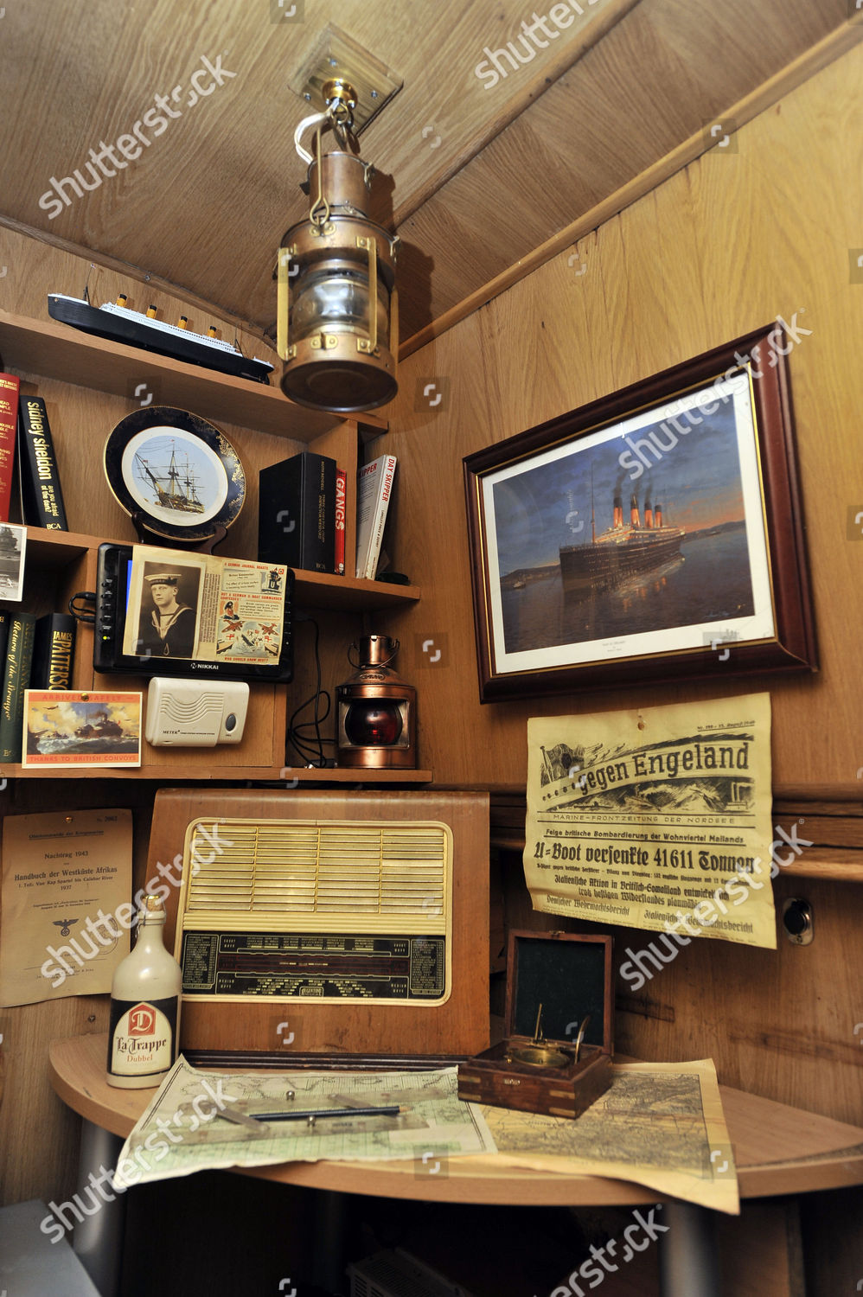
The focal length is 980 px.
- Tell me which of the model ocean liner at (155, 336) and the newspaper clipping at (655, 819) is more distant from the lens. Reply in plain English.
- When the model ocean liner at (155, 336) and the newspaper clipping at (655, 819) are compared by camera distance, the farther is the model ocean liner.
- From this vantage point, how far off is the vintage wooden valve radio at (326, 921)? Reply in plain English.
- The distance from the camera to the vintage wooden valve radio at (326, 921) is 126.8 cm.
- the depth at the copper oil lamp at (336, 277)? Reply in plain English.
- The depth of the copper oil lamp at (336, 277) is 112.7 cm.
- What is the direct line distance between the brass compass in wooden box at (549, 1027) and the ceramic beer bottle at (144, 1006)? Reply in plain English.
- As the crow flies, the brass compass in wooden box at (549, 1027) to the ceramic beer bottle at (144, 1006) is 48.9 cm.
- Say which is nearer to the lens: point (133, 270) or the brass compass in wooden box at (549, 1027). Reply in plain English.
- Measured from the camera, the closer of point (133, 270) and the brass compass in wooden box at (549, 1027) is the brass compass in wooden box at (549, 1027).
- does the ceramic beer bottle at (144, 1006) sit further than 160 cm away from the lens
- no
